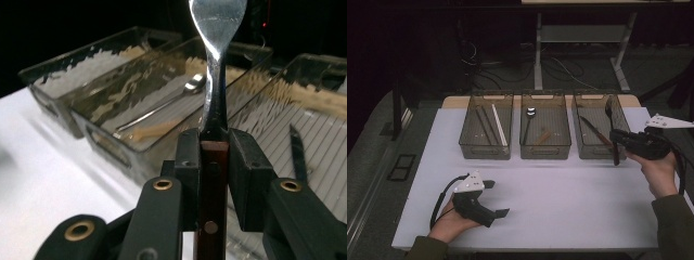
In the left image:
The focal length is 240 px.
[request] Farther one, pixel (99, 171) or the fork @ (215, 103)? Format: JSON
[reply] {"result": "pixel (99, 171)"}
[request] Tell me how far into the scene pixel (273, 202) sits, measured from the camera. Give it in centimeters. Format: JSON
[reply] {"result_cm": 6.1}
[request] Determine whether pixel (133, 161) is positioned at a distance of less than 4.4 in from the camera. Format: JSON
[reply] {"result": false}
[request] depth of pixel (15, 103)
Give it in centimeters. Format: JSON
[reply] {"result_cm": 51.4}
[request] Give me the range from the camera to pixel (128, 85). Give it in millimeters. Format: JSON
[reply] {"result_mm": 396}
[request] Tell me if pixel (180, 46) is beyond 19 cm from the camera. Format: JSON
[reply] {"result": true}
